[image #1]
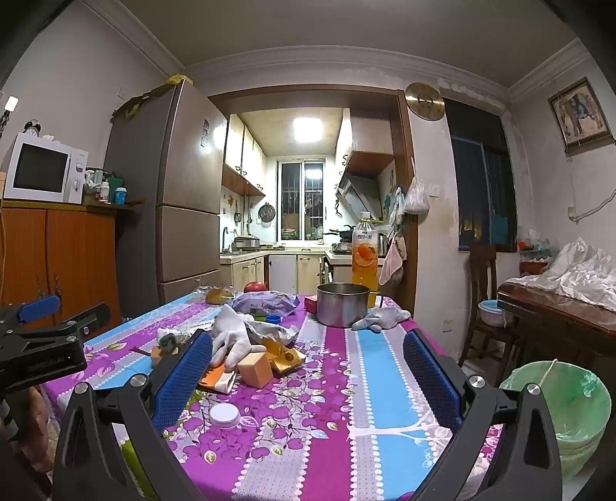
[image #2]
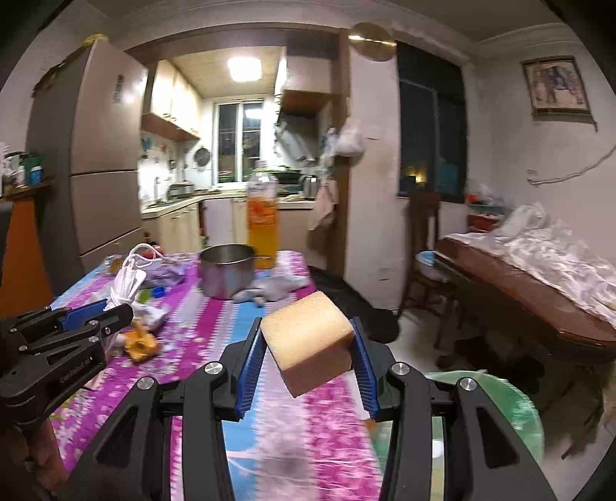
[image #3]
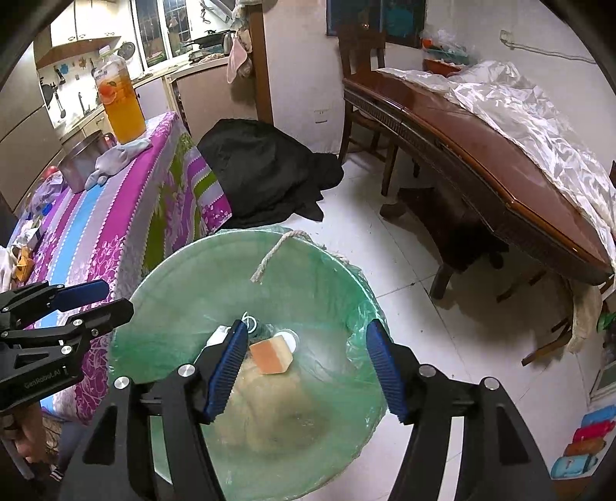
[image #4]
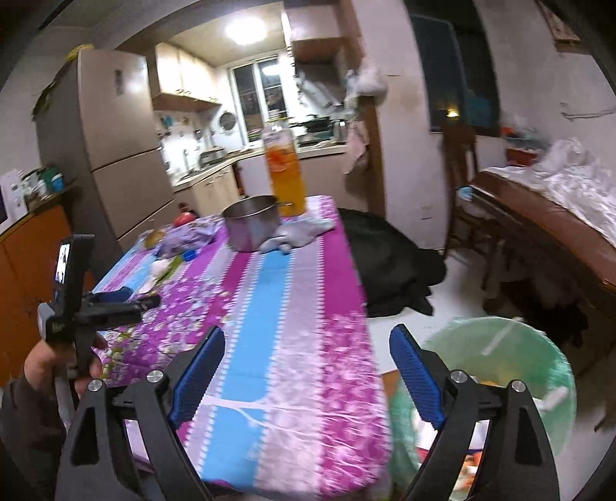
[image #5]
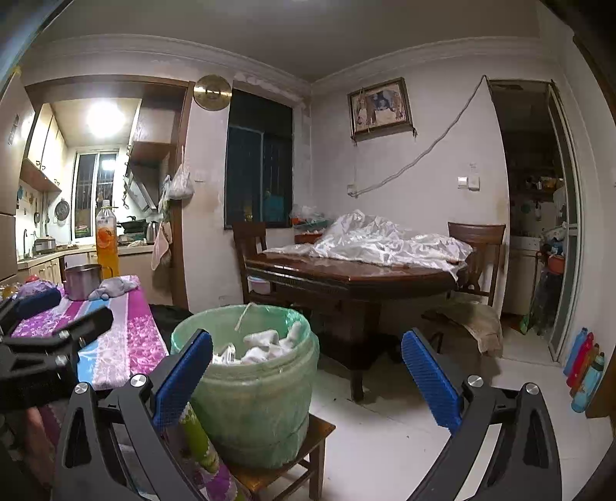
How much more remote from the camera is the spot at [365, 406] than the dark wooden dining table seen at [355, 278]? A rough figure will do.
0.3 meters.
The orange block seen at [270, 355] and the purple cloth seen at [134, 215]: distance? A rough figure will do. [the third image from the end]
0.3 meters.
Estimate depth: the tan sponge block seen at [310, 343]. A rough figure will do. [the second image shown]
0.1 meters.
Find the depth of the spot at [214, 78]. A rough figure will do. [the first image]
1.4 meters.
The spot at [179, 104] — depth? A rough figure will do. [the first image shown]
0.8 meters.
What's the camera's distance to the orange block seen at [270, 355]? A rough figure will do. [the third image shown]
0.3 meters.
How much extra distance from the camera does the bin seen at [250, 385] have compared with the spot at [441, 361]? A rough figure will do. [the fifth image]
0.2 meters.
